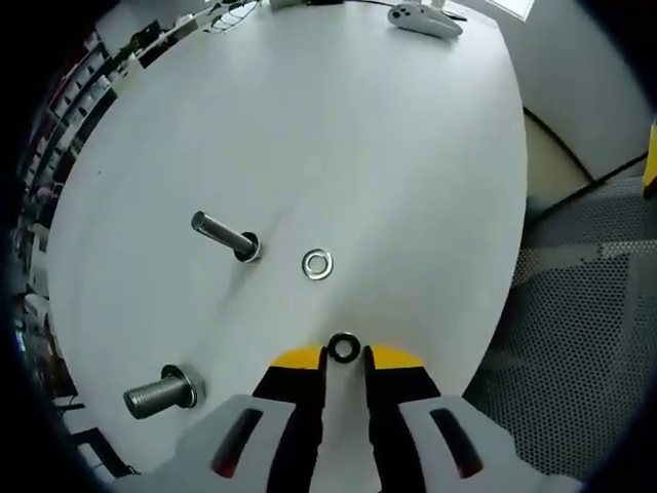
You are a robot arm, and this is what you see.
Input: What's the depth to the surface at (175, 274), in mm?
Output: 138 mm.
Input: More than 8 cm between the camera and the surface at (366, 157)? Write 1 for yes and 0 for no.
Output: 1
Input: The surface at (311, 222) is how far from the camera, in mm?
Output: 144 mm.
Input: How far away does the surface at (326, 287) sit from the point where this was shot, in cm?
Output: 13.4 cm.
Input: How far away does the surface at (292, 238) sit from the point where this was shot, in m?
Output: 0.141 m.
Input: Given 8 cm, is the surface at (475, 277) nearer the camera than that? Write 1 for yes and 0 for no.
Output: 0
